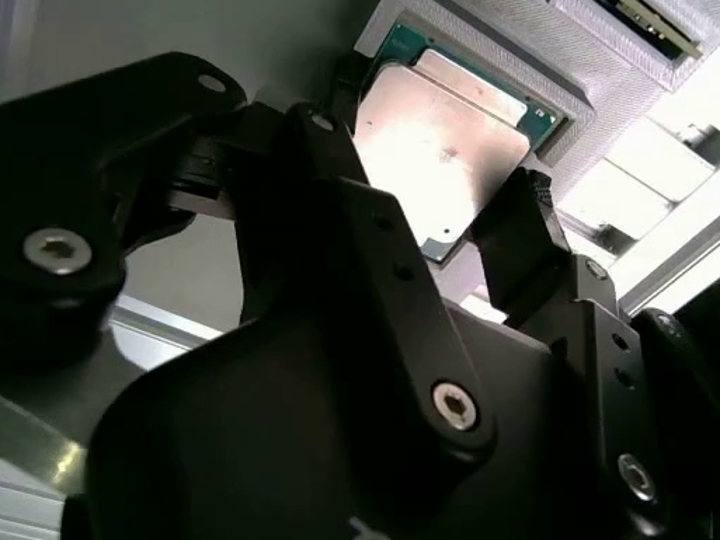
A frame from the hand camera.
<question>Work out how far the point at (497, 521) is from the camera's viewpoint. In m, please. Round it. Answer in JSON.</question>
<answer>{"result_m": 0.07}</answer>
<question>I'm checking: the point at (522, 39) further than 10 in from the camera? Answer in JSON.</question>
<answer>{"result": false}</answer>
